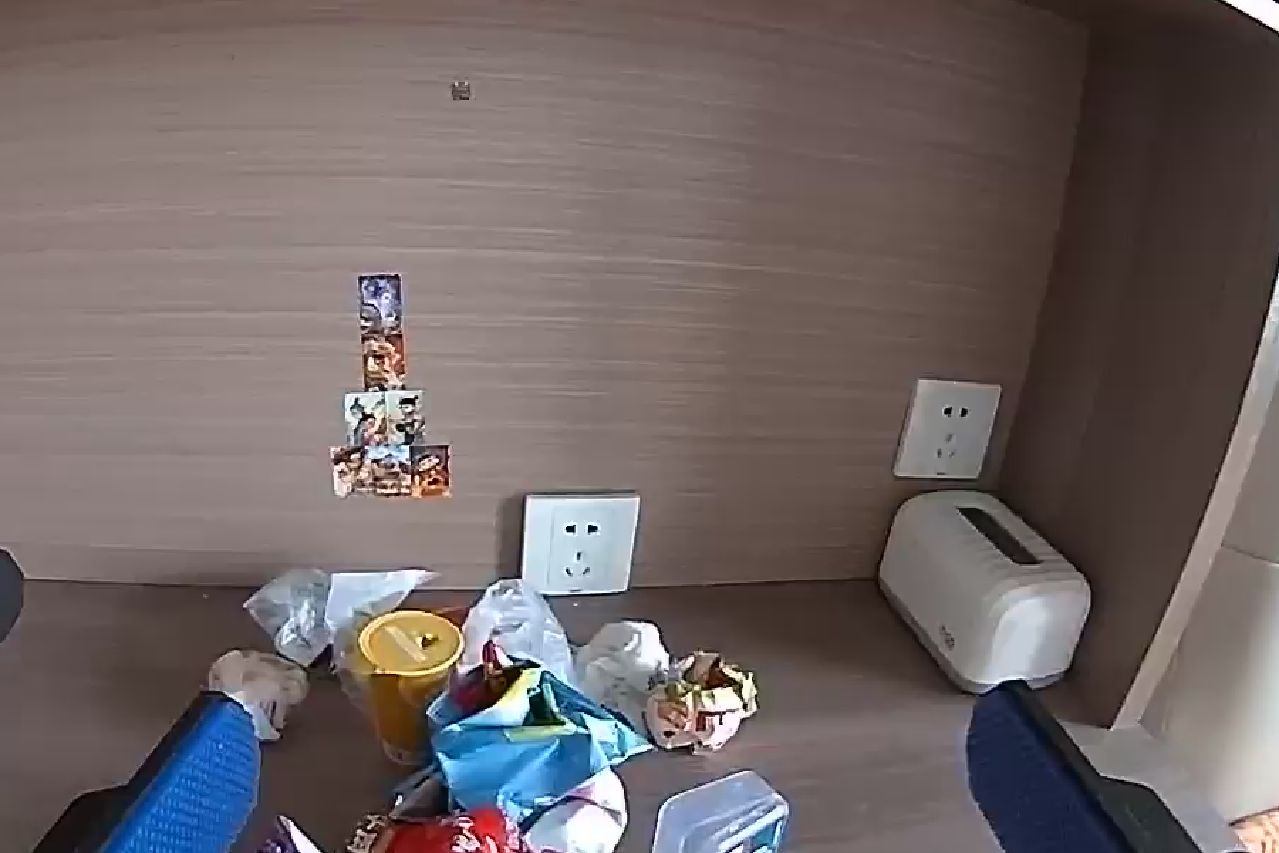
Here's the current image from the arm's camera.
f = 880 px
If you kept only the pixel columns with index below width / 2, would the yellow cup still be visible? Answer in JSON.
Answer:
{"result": "yes"}
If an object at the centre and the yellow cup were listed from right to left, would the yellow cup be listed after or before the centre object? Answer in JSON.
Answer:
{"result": "after"}
